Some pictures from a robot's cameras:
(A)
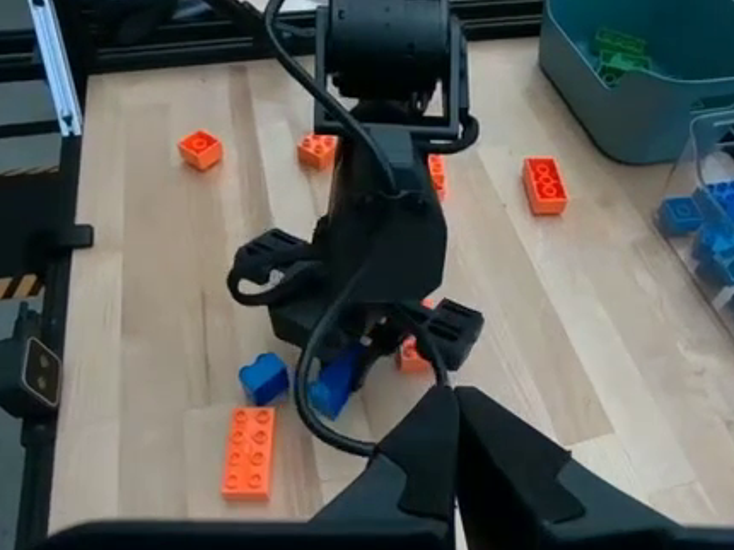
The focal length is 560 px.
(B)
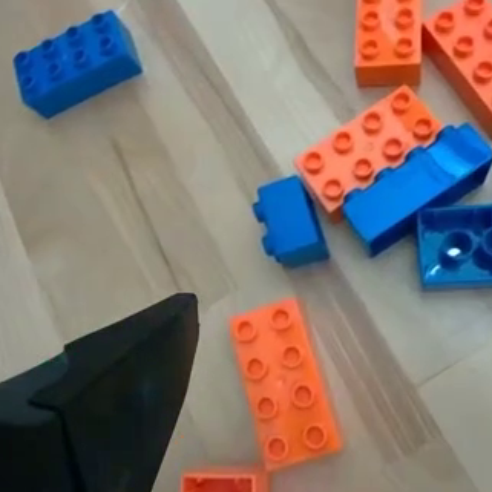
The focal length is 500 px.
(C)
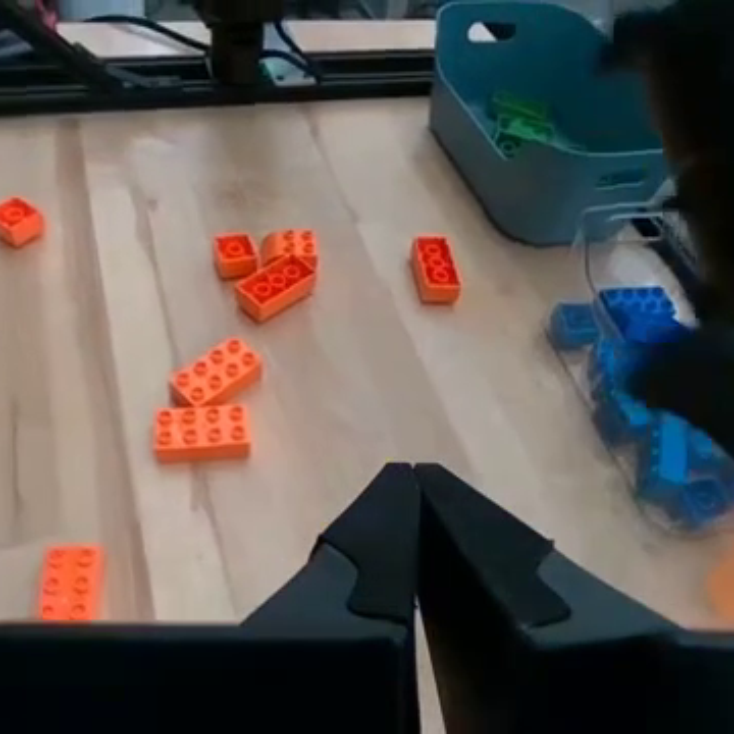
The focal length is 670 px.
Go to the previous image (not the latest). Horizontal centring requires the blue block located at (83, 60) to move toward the right.
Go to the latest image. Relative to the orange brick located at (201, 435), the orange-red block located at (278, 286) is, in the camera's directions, 4.2 cm right, 11.2 cm up and 8.9 cm forward.
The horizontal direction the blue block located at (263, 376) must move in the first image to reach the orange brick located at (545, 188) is right.
